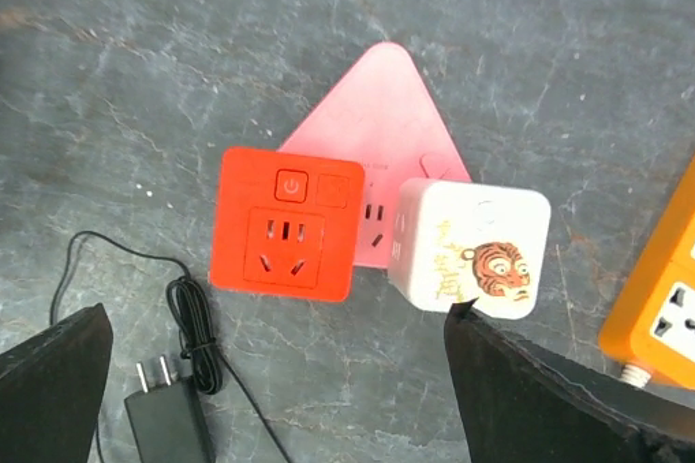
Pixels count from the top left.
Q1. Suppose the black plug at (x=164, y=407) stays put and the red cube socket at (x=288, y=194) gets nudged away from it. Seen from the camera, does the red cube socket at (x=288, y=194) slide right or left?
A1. right

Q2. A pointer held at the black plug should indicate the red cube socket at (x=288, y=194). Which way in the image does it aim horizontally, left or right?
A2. right

